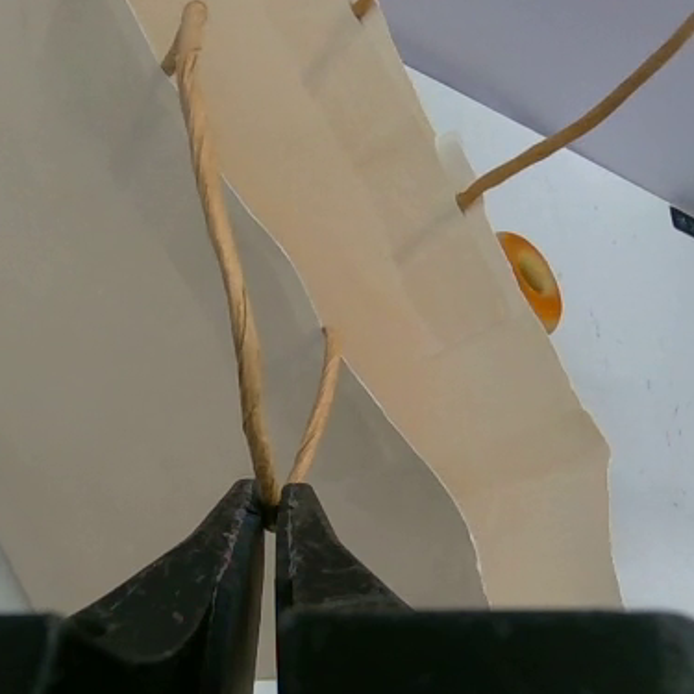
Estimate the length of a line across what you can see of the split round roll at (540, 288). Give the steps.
Real size ≈ 8.5 cm
Edge pixels: (512, 233), (558, 324)
Size in pixels = √((558 - 512)² + (324 - 233)²) = 102 px
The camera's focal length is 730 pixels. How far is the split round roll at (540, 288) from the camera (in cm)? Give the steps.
Distance = focal length · real size / size in pixels = 730 · 8.5 / 102 = 60.8 cm
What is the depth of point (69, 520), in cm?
33.0
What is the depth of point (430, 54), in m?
0.72
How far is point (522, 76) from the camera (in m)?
0.73
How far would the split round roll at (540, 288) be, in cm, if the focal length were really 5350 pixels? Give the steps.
Distance = focal length · real size / size in pixels = 5350 · 8.5 / 102 = 445.8 cm
